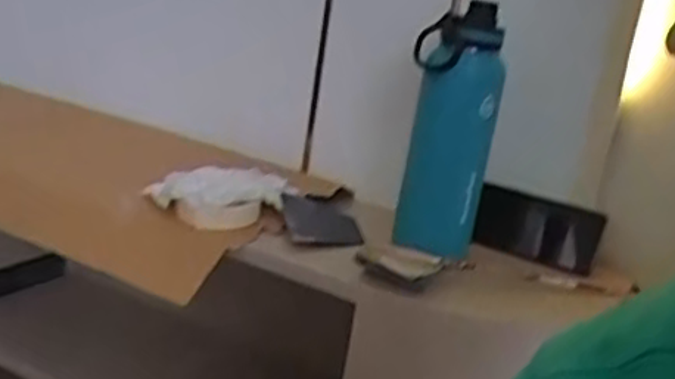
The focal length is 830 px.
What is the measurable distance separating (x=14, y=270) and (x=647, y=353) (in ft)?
3.94

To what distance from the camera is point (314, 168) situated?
119.5 centimetres

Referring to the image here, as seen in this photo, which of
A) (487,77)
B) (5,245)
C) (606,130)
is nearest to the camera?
(487,77)

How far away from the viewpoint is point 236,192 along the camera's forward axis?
3.198 feet

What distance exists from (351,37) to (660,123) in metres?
0.45

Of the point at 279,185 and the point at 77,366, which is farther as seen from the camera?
the point at 279,185

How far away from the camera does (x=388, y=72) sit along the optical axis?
4.371ft

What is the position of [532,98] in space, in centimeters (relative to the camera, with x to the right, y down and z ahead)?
(22.7, -10.6, 98.0)

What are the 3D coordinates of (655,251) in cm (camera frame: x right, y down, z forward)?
(36.4, 7.1, 96.9)

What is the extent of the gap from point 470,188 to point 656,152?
0.755ft

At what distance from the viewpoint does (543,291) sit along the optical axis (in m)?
0.92

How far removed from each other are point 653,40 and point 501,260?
0.37 m

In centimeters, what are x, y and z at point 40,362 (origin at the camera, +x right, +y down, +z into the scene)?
(-35.2, 20.5, 97.7)

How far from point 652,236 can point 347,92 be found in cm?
49.0

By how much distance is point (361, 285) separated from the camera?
2.915 feet

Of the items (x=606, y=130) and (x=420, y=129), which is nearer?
(x=420, y=129)

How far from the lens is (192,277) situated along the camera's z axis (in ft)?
3.19

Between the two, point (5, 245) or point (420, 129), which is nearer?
point (420, 129)

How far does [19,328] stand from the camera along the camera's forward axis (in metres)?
0.96

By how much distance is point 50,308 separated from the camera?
3.029ft

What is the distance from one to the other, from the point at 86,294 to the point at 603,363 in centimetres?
76.4

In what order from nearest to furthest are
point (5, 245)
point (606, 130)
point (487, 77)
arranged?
point (487, 77)
point (606, 130)
point (5, 245)

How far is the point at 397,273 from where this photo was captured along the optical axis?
886mm
